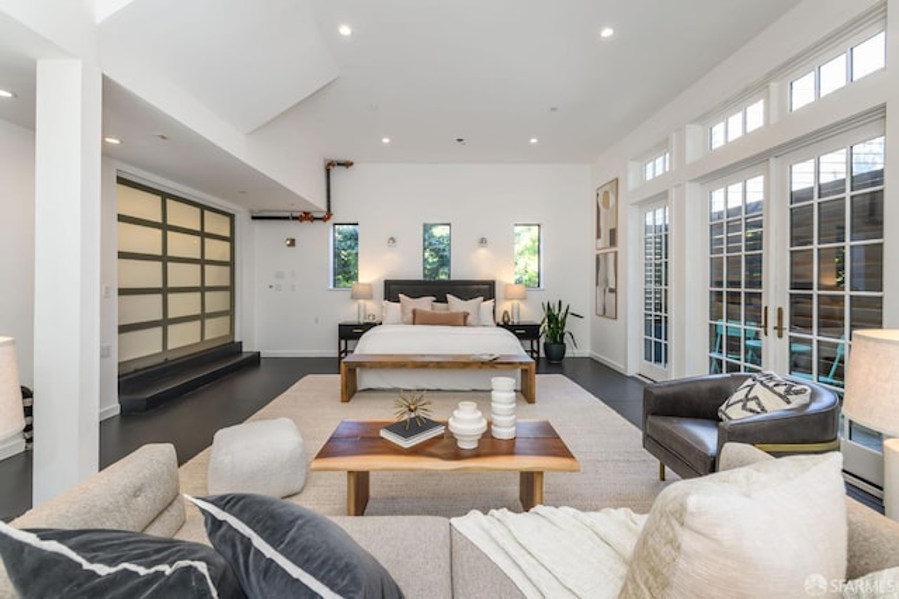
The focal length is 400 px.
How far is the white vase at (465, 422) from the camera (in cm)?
197.8
